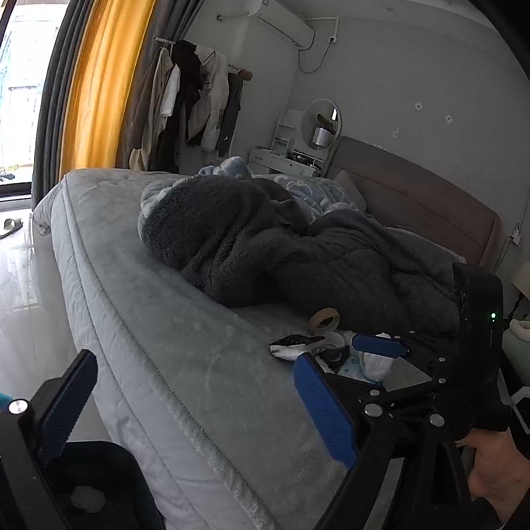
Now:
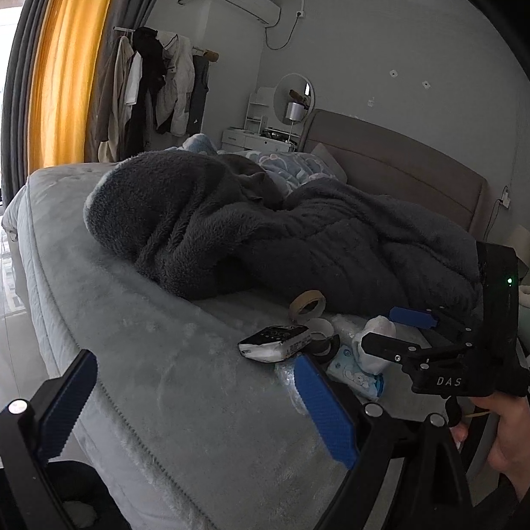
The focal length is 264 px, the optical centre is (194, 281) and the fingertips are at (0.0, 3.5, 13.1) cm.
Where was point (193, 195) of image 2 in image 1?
[239, 218]
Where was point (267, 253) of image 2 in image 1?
[296, 274]
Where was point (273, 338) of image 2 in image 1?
[297, 342]
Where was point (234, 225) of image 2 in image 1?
[273, 248]
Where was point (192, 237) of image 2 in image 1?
[238, 254]
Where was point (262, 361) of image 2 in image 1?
[288, 359]
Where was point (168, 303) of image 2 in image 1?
[211, 307]
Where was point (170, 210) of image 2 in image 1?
[219, 228]
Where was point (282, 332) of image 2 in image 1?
[304, 339]
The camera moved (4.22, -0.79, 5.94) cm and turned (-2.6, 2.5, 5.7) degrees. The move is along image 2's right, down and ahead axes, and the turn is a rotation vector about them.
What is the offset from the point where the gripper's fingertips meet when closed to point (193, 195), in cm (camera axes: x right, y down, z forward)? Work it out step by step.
In image 1: (239, 218)
Lens distortion: small
With the camera's turn undone = (239, 218) rotated by (2.6, -2.5, -5.7) degrees = (221, 202)
Parallax in x = 221 - 193 = 28 px
Pixels from centre = 221 - 194 = 27 px
Depth = (focal length * move right - pixels from centre * move ahead) / parallax = (264 * 4.22 - 27 * 5.94) / 28 = (1114.08 - 160.38) / 28 = 953.7 / 28 = 34.1 cm
Right of the camera: about 0.0 cm
Down from the camera: about -11.5 cm
From the fingertips = (right, down, depth) - fingertips = (0.0, -11.5, 34.1) - (0.0, 3.5, 13.1) = (0.0, -15.0, 21.0) cm
If I closed now, would that point be between the fingertips? no
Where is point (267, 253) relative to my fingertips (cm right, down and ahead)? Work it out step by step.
In image 1: (296, 274)
Lens distortion: too large to triangulate
Estimated depth: about 30.7 cm
Right of the camera: about 8.9 cm
Down from the camera: about -3.4 cm
From the fingertips = (right, down, depth) - fingertips = (8.9, -3.4, 30.7) - (0.0, 3.5, 13.1) = (8.9, -6.9, 17.6) cm
If I closed now, would that point be between the fingertips? no
